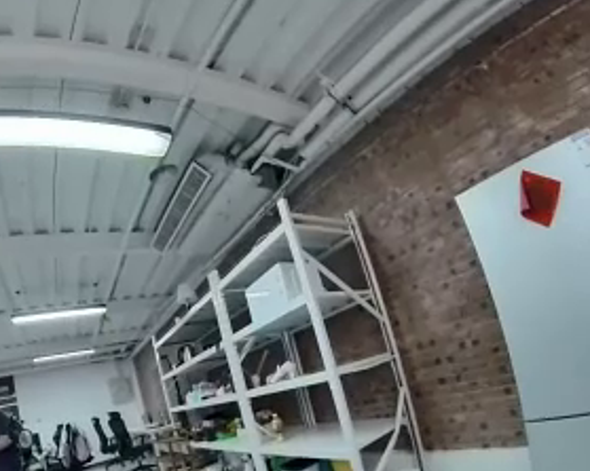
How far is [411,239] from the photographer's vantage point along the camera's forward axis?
6.349 feet

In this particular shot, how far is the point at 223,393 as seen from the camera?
7.793 feet

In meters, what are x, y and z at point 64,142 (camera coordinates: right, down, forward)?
(-1.182, -0.567, 1.513)

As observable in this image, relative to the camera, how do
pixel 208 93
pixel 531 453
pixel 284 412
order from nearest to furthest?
pixel 531 453, pixel 208 93, pixel 284 412

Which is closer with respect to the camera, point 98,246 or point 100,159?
point 100,159

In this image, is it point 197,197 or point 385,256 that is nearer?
point 385,256

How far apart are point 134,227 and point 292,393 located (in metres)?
2.30

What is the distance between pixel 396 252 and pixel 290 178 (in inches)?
40.35

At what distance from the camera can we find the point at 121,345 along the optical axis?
490.4cm

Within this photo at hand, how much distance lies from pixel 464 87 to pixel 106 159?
93.39 inches

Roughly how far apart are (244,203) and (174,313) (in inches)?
106.62

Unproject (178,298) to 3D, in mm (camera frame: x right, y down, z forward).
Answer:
(-1182, 601, 3065)

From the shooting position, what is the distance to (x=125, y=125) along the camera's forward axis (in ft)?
5.32

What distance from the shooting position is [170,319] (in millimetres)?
4723

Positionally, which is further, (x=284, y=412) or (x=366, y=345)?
(x=284, y=412)

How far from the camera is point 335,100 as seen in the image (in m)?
1.94

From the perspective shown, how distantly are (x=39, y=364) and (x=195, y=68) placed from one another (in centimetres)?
523.6

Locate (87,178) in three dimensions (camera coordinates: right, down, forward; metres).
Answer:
(-1.588, -0.534, 2.304)

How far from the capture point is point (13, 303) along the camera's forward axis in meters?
3.32

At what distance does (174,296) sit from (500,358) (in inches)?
175.06

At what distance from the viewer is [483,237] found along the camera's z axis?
1.07 m

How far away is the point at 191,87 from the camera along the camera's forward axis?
1816mm

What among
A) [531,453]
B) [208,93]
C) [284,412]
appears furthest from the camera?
[284,412]
